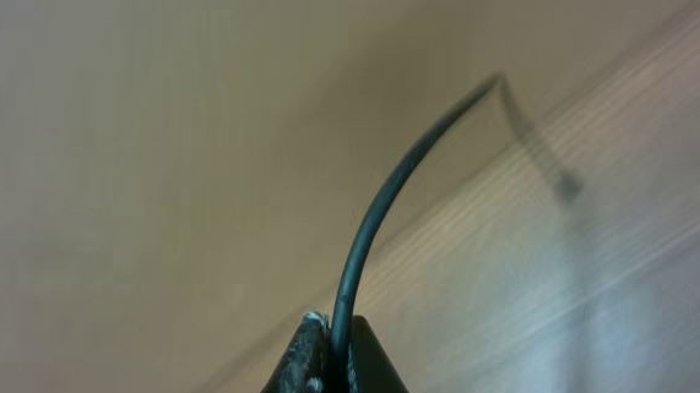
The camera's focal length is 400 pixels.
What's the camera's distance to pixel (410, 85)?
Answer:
32.0 cm
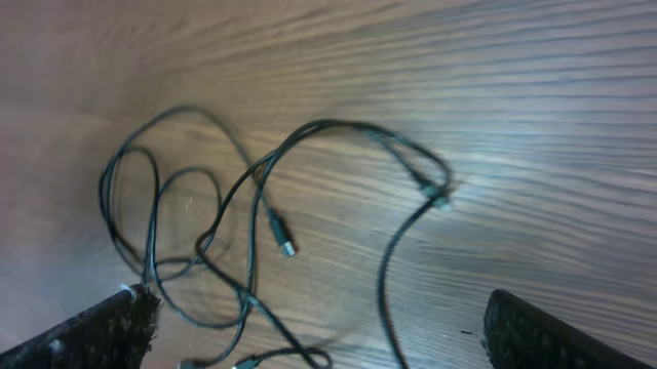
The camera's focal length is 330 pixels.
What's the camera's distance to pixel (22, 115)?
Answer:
54.1 cm
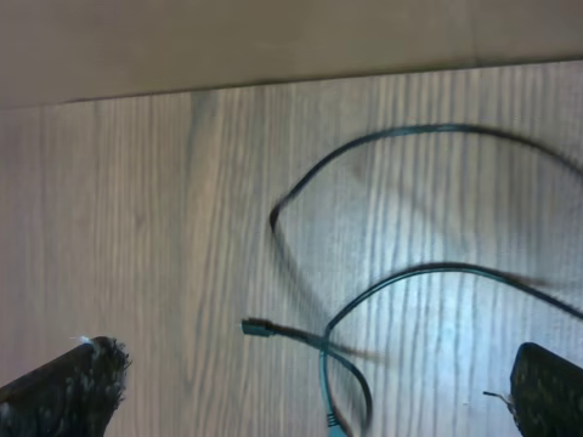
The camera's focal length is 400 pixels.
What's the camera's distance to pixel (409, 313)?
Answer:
26.3 cm
